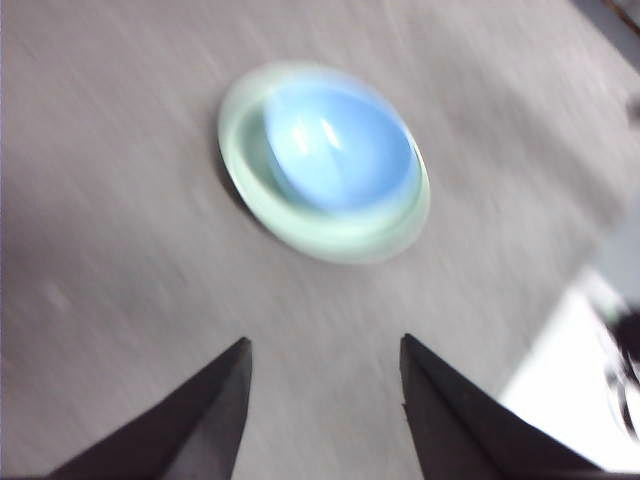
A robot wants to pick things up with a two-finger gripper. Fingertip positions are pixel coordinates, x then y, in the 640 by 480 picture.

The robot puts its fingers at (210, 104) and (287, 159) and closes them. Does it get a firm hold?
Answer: Yes

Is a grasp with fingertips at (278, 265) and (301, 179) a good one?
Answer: Yes

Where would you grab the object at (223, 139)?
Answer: [[293, 255], [304, 178]]

